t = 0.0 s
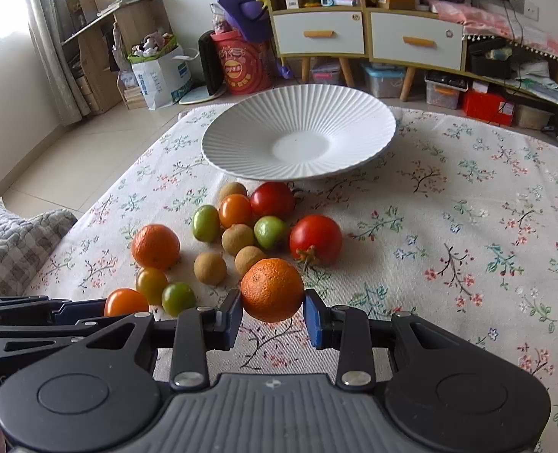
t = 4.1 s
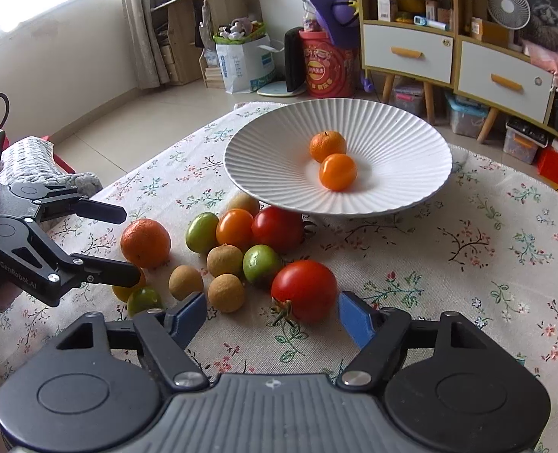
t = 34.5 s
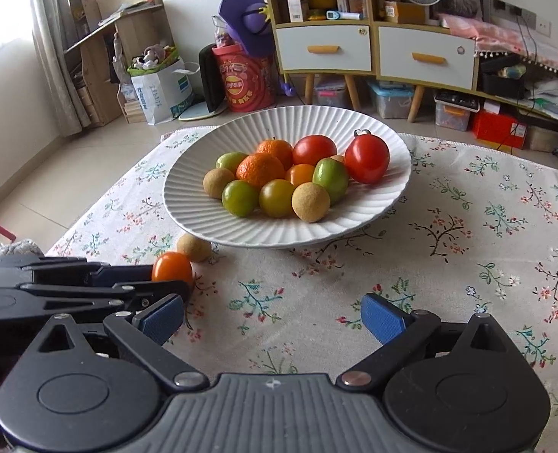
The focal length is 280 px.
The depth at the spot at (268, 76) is 121.4 centimetres.
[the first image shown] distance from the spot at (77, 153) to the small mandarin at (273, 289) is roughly 172.6 centimetres
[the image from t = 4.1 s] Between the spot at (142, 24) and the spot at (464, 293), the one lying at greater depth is the spot at (142, 24).
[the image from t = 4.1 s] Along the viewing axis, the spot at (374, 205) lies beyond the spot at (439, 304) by 2.8 centimetres.
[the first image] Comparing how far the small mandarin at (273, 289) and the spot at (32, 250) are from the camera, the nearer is the small mandarin at (273, 289).
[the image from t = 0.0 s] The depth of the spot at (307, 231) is 20.1 centimetres.
